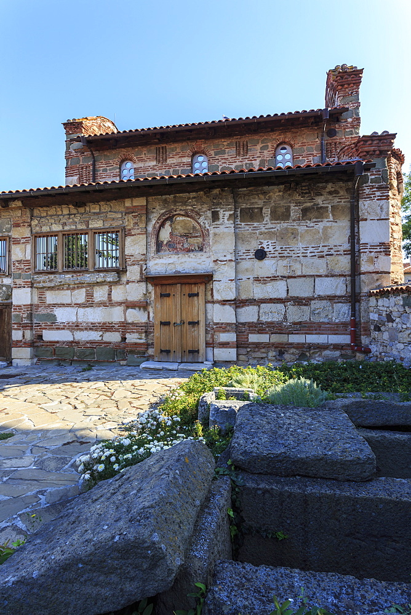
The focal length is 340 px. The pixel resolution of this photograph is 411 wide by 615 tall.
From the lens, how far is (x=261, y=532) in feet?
7.07

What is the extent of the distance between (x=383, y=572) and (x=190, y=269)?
7479 mm

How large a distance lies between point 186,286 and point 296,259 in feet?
9.61

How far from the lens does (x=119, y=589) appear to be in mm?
1314

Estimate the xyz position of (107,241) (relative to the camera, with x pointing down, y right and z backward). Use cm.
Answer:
(-188, -277, -959)

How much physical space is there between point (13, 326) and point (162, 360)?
4.64 meters

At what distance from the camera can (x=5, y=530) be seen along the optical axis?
8.04 feet

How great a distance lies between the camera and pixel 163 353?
9.04m

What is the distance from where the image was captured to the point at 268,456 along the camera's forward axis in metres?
2.23

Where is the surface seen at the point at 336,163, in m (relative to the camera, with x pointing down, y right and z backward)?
(-3.30, 3.01, -7.76)

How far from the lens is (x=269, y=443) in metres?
2.35

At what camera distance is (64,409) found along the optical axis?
539 cm

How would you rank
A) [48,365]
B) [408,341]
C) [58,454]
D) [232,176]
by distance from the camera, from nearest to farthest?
1. [58,454]
2. [408,341]
3. [232,176]
4. [48,365]

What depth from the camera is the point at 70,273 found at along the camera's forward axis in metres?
9.69

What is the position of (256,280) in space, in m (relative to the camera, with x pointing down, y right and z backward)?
(-0.70, 1.32, -8.68)

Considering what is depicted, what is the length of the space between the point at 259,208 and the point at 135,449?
23.2 ft

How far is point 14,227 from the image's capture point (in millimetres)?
9992

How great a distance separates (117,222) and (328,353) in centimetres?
664

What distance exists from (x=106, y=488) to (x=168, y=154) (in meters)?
11.7

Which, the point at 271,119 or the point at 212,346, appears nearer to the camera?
the point at 212,346

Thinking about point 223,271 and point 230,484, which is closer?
point 230,484

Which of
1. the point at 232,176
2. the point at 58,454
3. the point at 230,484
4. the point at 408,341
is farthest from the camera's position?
the point at 232,176

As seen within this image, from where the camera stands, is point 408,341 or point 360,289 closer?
point 408,341
